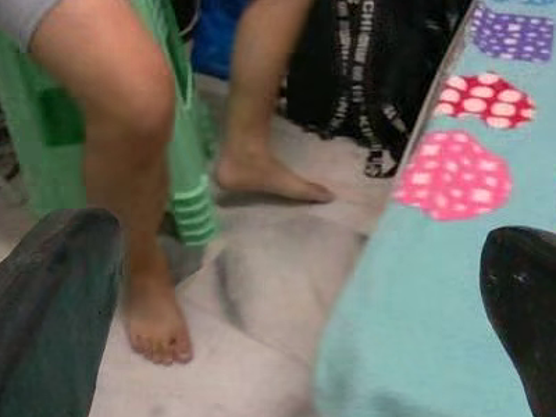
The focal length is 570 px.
Prompt: Can you tell me whether the spot at (57, 9) or the spot at (256, 89) is closer to the camera?
Response: the spot at (57, 9)

Prompt: How far from the spot at (57, 9) is the spot at (29, 131) in centimeters?
Response: 31.3cm

Prompt: Estimate the real-world distance between the spot at (519, 131) and the spot at (371, 332). Report lengths in centimeters.
Response: 32.9cm

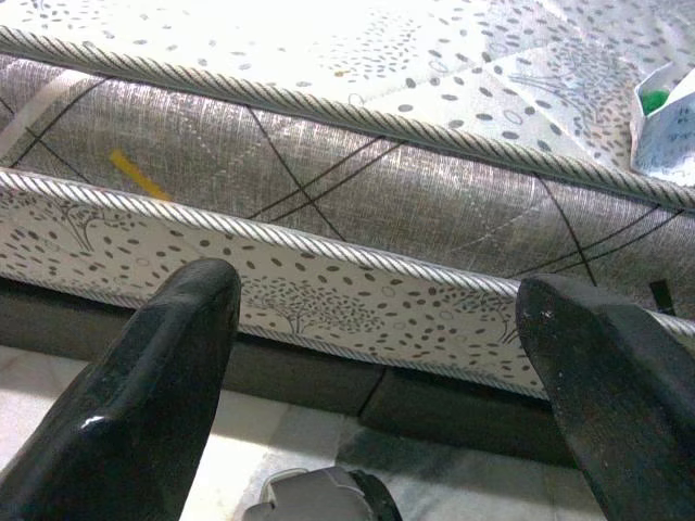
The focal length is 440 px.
Prompt: Can you tell me whether the spot at (592, 190) or the spot at (363, 454) is closer to the camera?
Response: the spot at (592, 190)

Prompt: How far from the spot at (596, 307) is the spot at (256, 102) in centimeters?
Response: 18.1cm

Prompt: Estimate the real-world distance between the spot at (424, 317) and the spot at (363, 454). Report lengths in centimeters.
Response: 31.9cm

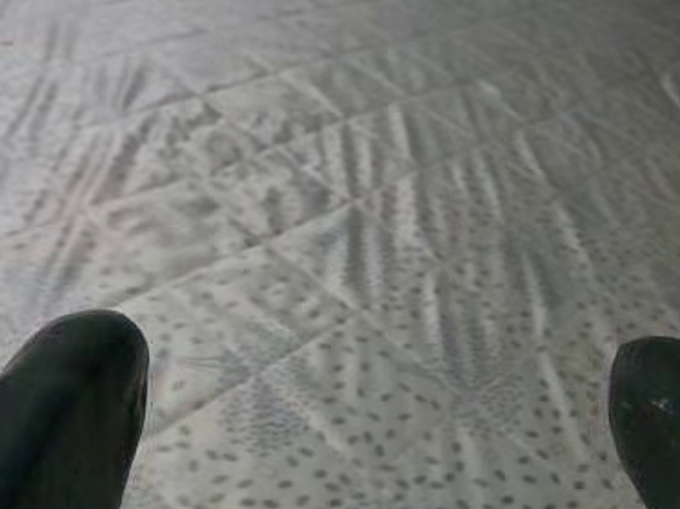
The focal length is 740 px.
Prompt: Can you tell me whether the spot at (124, 222) or the spot at (533, 204) is closer to the camera?
Response: the spot at (124, 222)

Prompt: How far from the spot at (233, 495) is the spot at (530, 220) in centimeters?
Response: 39.6cm

Prompt: Estimate the real-world distance between the spot at (200, 251) and the spot at (37, 471). Report lengths in centimeters.
Response: 49.2cm

